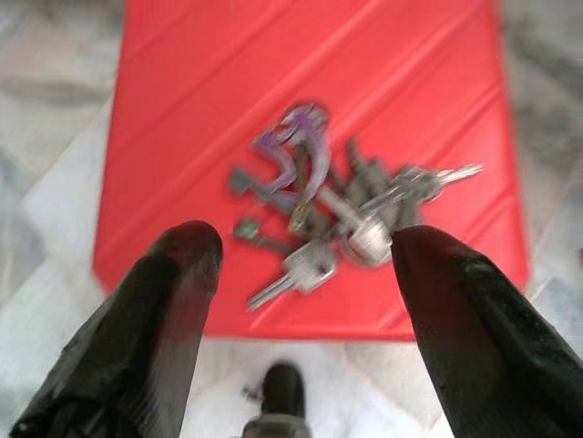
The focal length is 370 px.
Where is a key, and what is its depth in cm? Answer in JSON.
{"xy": [312, 264], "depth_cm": 20.1}
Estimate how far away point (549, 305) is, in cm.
60.3
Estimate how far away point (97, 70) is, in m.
0.807
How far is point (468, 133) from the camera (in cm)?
21.9
